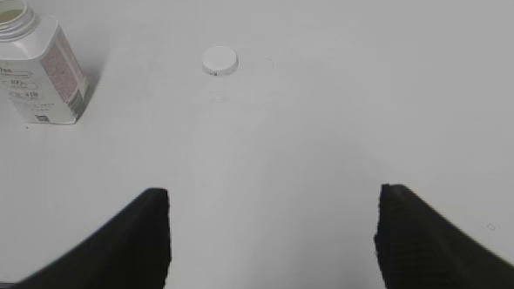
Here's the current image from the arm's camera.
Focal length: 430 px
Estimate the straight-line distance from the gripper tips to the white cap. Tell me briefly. Looks like 374 mm.
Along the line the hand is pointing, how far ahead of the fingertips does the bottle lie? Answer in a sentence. The bottle is 261 mm ahead.
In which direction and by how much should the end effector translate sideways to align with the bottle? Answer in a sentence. I'd say 195 mm left.
